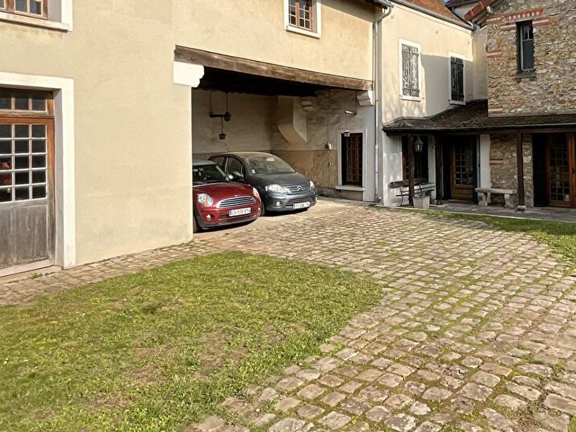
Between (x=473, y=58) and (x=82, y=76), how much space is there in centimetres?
1455

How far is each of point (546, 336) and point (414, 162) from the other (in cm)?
1113

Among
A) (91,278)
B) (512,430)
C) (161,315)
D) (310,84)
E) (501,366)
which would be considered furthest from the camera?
(310,84)

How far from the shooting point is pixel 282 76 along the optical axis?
1089cm

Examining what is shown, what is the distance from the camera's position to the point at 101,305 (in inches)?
252

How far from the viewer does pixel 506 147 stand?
13237 mm

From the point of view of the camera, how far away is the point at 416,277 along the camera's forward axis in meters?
6.70

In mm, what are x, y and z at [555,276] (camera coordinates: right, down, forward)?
(3794, 863, 6366)

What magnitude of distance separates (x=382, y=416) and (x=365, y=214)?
9.10 metres

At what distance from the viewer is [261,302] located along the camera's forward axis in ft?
19.8

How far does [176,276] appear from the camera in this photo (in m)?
7.47

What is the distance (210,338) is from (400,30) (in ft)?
39.1

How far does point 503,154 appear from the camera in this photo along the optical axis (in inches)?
525

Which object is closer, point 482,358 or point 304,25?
point 482,358

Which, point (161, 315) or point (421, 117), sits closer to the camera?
point (161, 315)

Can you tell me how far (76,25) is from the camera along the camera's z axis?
7.77 meters

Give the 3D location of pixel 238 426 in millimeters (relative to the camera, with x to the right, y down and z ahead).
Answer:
(-262, 1344, 3594)

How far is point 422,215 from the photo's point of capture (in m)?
12.2

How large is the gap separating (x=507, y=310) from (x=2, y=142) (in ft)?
23.7

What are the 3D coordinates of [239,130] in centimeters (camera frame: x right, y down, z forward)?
(-144, -289, 1600)

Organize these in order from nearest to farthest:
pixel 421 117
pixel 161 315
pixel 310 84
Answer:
pixel 161 315
pixel 310 84
pixel 421 117

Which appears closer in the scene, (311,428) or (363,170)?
(311,428)

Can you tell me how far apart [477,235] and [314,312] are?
529 centimetres
